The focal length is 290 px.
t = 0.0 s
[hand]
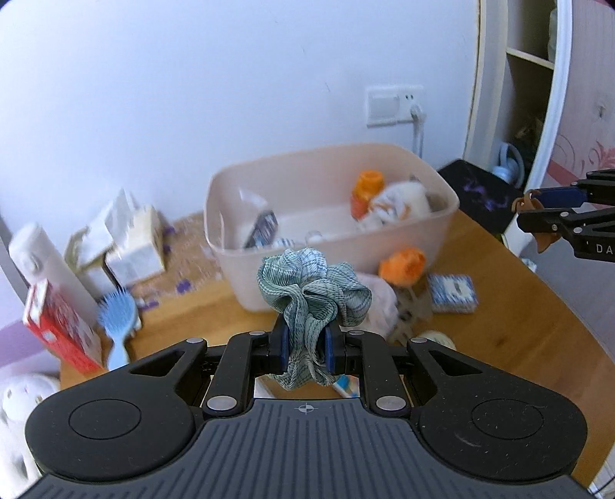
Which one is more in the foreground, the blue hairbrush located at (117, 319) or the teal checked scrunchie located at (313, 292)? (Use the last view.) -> Looks like the teal checked scrunchie.
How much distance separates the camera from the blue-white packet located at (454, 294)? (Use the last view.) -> 13.5 inches from the camera.
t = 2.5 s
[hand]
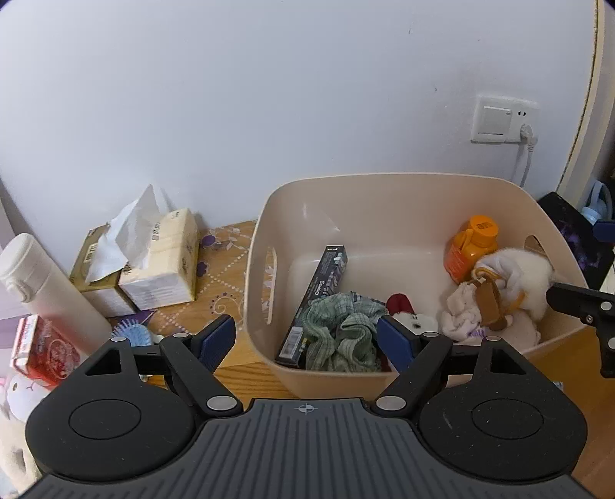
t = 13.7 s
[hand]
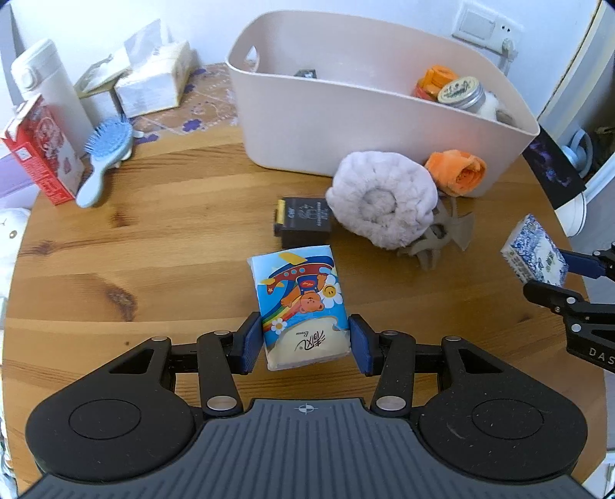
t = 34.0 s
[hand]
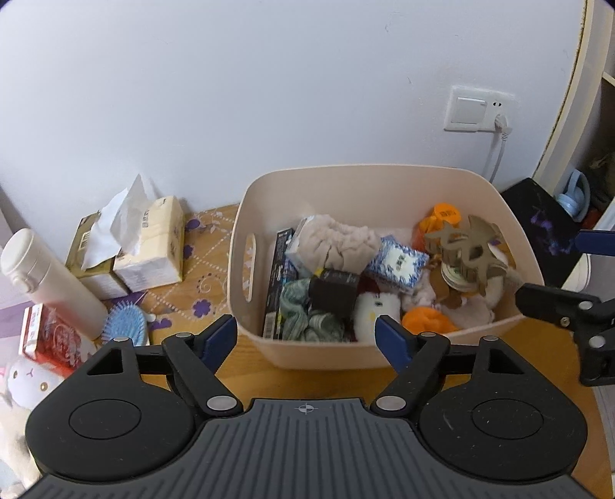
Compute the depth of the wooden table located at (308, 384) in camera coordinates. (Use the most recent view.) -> 11.5 inches or so.
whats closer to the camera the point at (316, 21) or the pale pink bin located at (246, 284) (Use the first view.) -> The closer one is the pale pink bin located at (246, 284).
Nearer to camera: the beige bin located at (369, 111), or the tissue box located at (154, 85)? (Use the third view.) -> The beige bin is closer.
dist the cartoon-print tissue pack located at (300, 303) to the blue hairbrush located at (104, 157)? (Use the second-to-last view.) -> About 11.9 inches.
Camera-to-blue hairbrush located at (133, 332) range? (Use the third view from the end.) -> I'd say 11.4 inches.
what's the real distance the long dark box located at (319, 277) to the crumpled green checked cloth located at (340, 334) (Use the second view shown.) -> Approximately 3.5 inches.
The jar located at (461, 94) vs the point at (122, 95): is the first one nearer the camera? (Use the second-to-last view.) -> Yep
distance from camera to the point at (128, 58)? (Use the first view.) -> Estimated at 12.1 inches.
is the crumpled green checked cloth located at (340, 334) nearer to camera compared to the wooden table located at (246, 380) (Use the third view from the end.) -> Yep
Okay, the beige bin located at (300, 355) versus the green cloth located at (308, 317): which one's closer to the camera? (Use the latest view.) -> The beige bin, by the look of it.
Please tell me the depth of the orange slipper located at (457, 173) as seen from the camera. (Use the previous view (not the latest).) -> Estimated at 7.7 inches.
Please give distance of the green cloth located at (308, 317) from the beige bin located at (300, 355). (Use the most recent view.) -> ~1.9 inches
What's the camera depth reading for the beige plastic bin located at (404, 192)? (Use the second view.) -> 12.2 inches from the camera.
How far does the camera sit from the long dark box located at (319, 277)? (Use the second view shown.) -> 12.4 inches or so.
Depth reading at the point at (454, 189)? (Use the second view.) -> The camera is 11.9 inches from the point at (454, 189).
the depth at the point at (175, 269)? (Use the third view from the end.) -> Its depth is about 11.9 inches.
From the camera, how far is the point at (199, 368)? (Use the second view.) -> It's 3.0 inches away.
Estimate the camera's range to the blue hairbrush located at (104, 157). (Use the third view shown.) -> About 10.4 inches.
